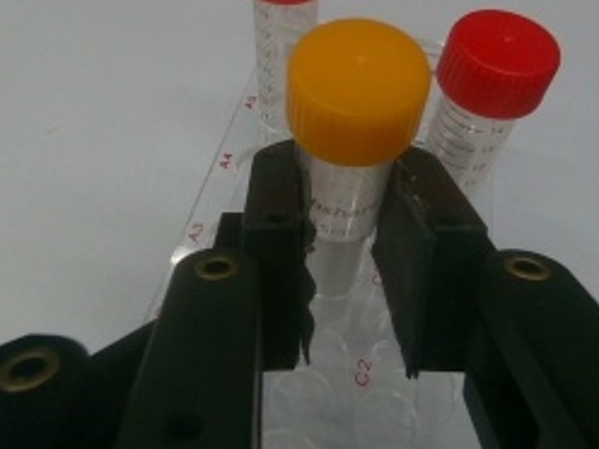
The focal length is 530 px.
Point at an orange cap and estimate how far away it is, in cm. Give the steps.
Pixel: (358, 73)
Opposite edges: (359, 20), (359, 165)
Span in the image = 165 - 20 = 145 px
Real span ≈ 1.8 cm
Depth = focal length × real span / span in the image = 530 × 1.8 / 145 = 6.6 cm
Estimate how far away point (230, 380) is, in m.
0.053
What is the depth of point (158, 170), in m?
0.234
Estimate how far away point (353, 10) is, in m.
0.308
